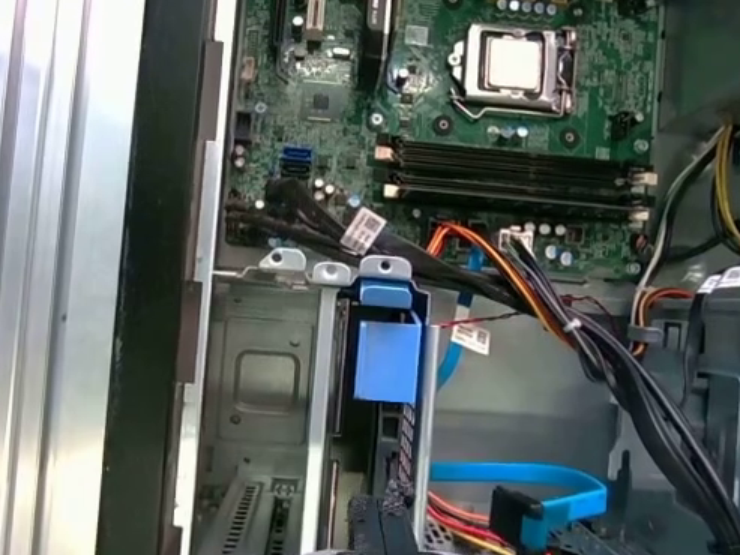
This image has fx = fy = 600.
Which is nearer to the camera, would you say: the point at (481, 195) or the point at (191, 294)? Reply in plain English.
The point at (191, 294) is nearer.
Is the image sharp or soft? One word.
Soft
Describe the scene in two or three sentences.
The inside of an open desktop computer is seen from above, with a green circuit board at the top holding a silver processor and black memory slots. Bundles of black, orange and blue cables run across a grey metal case, and a blue plastic piece sits near the middle. Dark gripper parts reach in from the bottom edge.
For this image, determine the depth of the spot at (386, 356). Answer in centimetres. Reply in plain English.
The spot at (386, 356) sits about 19.8 cm away.
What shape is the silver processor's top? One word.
Square
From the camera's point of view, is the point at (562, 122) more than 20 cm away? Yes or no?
Yes.
